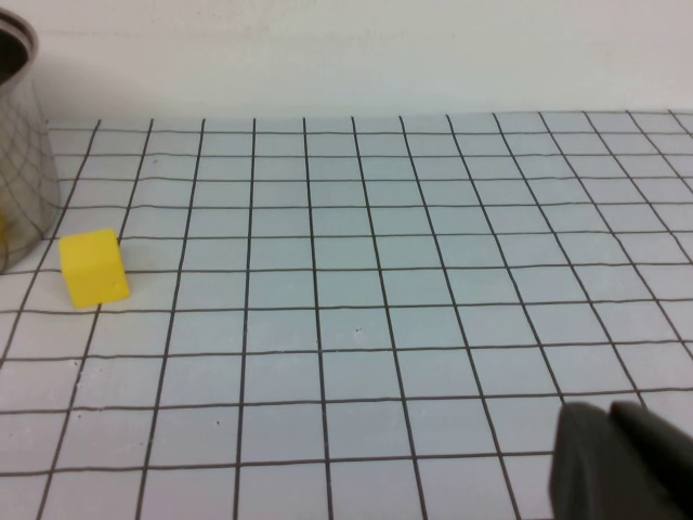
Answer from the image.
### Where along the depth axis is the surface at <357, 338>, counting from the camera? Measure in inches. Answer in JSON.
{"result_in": 17.3}

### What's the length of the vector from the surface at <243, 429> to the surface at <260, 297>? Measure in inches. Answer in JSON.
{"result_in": 4.3}

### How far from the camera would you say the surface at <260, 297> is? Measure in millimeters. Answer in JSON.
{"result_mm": 460}

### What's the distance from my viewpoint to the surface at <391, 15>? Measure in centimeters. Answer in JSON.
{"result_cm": 61.1}

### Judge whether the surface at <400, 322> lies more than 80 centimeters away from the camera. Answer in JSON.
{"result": false}

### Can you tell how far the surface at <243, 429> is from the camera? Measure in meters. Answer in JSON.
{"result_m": 0.379}

